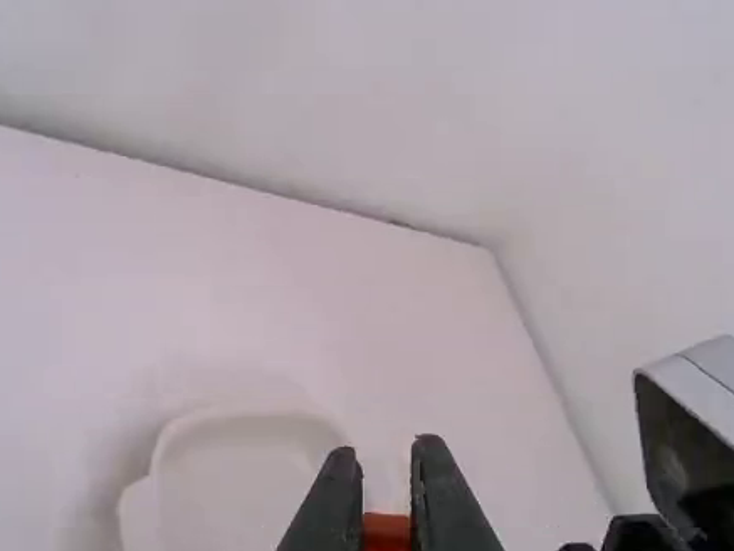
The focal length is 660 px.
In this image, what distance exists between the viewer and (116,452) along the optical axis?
0.434 metres

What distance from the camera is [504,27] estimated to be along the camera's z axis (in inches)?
24.92

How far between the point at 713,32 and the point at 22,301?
79.4cm

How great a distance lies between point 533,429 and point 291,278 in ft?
1.353

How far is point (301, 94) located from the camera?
2.017 feet

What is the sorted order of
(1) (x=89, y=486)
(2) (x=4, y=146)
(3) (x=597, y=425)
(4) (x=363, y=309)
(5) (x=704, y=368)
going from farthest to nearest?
1. (3) (x=597, y=425)
2. (4) (x=363, y=309)
3. (2) (x=4, y=146)
4. (1) (x=89, y=486)
5. (5) (x=704, y=368)

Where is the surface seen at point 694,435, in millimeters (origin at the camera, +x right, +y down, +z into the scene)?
(67, 33, 134)

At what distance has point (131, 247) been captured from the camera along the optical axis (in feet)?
1.739

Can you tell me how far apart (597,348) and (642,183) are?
0.803 feet

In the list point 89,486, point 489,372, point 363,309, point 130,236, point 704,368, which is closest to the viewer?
point 704,368

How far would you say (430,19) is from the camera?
58.8cm

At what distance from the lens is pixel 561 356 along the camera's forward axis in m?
0.980

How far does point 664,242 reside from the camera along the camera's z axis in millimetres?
890

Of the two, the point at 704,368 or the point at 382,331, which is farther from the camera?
the point at 382,331

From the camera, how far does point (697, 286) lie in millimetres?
858

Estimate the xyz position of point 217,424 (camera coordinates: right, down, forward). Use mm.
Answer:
(-104, 103, 468)

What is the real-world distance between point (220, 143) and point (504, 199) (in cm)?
47.6

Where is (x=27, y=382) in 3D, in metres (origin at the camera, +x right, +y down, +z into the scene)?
(-0.210, 0.066, 0.414)

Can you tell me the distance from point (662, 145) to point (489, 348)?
376 mm

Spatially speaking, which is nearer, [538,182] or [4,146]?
[4,146]

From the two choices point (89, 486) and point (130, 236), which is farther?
point (130, 236)

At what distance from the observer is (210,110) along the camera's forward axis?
59.0cm

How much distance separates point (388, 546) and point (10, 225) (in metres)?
0.457
